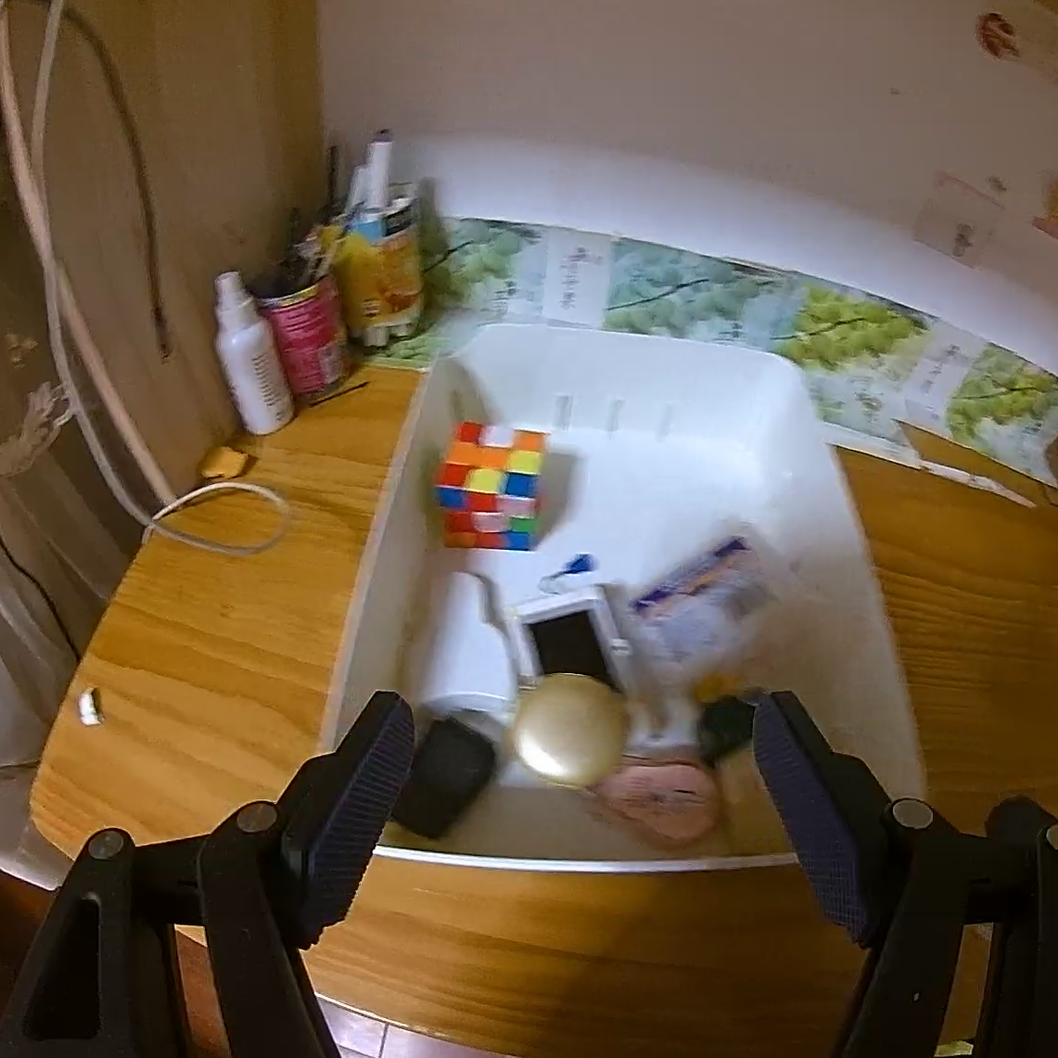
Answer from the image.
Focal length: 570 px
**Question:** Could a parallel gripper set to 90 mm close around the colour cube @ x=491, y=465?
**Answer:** yes

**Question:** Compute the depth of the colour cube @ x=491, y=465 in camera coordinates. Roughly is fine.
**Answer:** 33 cm

